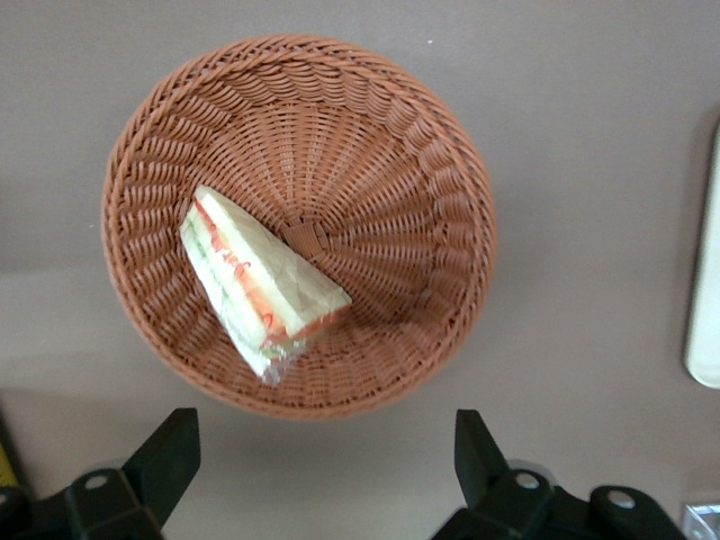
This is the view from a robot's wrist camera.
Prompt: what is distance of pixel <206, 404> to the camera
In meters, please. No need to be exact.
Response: 0.43

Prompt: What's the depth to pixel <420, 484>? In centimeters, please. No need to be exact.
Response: 46

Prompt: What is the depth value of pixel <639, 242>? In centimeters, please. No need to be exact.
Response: 38

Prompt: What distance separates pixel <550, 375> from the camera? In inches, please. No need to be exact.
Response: 17

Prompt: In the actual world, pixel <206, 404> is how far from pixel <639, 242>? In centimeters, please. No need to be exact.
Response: 43

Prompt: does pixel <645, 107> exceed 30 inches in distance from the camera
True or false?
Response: False.

